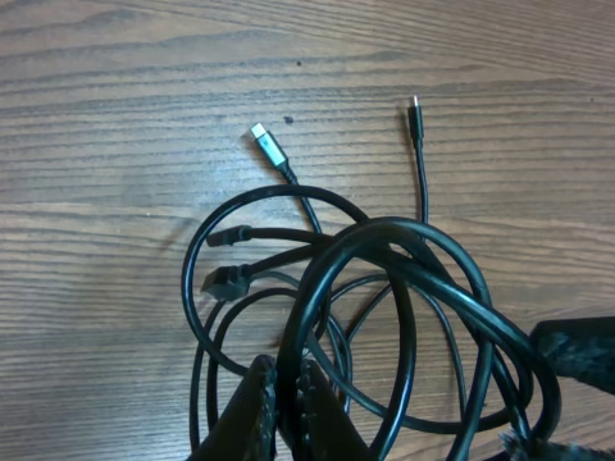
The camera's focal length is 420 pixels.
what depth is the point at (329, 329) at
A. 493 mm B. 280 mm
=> B
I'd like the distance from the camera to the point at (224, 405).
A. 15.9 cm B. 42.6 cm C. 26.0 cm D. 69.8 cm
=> C
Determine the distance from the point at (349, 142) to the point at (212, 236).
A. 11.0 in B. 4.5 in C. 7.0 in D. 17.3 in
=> B
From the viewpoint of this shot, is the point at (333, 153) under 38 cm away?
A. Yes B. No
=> A
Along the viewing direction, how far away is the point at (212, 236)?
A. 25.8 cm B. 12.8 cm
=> A
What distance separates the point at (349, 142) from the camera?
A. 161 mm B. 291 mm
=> B
